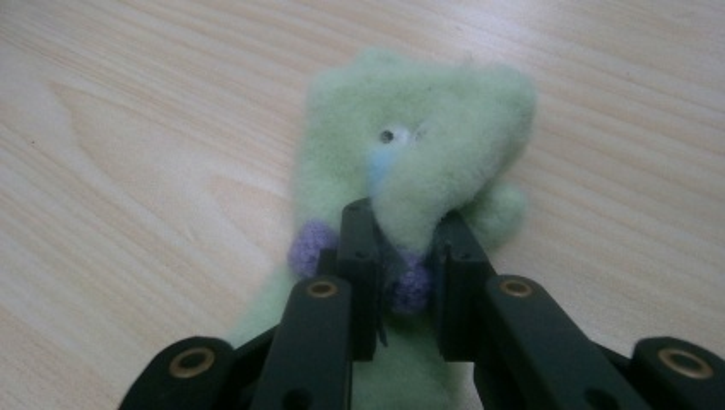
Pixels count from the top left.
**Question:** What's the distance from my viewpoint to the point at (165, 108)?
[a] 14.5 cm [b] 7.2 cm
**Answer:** [a] 14.5 cm

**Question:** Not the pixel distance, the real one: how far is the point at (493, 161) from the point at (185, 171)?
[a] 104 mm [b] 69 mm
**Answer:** [a] 104 mm

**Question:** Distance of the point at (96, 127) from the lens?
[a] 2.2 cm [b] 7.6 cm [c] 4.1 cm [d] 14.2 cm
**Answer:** [d] 14.2 cm

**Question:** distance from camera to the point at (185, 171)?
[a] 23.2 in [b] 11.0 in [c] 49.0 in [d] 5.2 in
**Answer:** [d] 5.2 in

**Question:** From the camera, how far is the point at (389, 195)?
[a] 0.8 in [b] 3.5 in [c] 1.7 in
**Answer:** [b] 3.5 in

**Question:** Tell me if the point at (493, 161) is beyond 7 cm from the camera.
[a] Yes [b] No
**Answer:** [a] Yes

